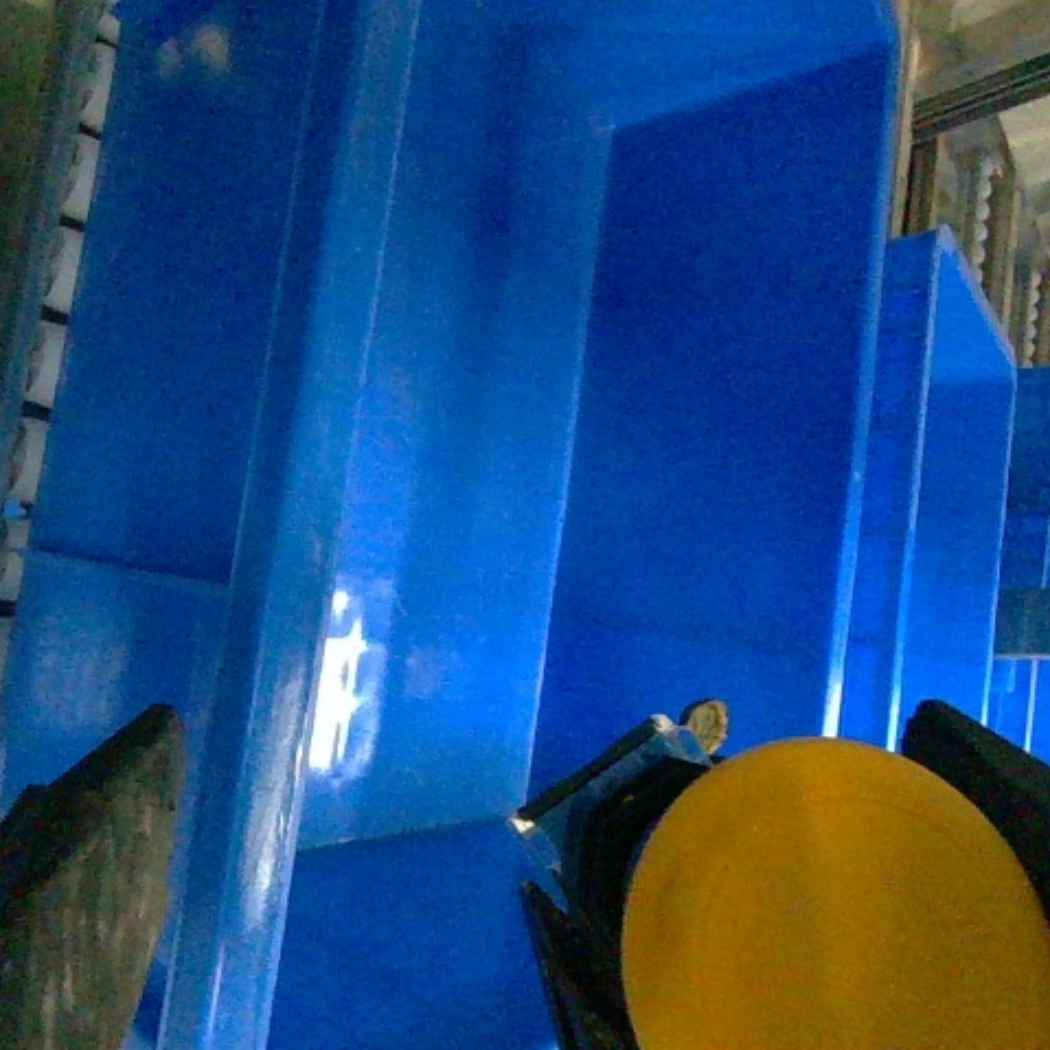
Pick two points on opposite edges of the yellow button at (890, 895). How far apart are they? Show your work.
True size ≈ 3.4 cm
Edges: (630, 895), (1033, 895)
Apparent size = 1033 - 630 = 403 px
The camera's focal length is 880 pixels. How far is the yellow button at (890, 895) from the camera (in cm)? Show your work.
Distance = focal length * true size / apparent size = 880 * 3.4 / 403 = 7.4 cm
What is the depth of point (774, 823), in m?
0.079
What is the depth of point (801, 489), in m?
0.411
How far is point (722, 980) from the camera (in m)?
0.076
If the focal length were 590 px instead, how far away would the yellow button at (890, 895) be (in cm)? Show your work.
Distance = focal length * true size / apparent size = 590 * 3.4 / 403 = 5.0 cm
